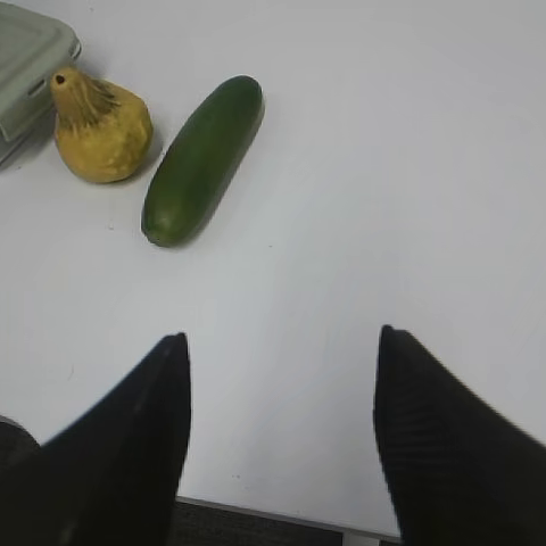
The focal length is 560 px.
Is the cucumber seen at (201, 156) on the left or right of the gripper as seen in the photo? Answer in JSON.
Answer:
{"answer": "left"}
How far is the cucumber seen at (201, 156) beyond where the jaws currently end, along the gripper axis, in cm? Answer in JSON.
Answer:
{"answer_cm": 30.1}
